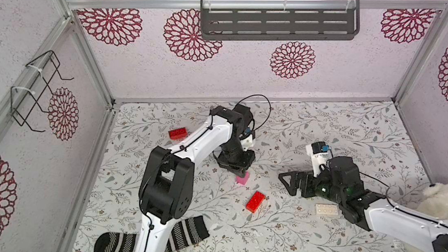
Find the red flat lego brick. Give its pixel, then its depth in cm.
(258, 198), 94.6 cm
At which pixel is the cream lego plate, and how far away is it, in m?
(319, 209), 0.924 m
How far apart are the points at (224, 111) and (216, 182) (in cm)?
32.6
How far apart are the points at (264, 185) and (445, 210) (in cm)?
49.3
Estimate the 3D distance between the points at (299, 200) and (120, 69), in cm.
81.2
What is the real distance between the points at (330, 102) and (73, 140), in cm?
96.8
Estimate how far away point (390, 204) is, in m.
0.619
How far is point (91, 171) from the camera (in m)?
1.057
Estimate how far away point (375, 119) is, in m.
1.183
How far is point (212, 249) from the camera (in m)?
0.864
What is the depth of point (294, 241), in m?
0.880
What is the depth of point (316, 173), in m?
0.793
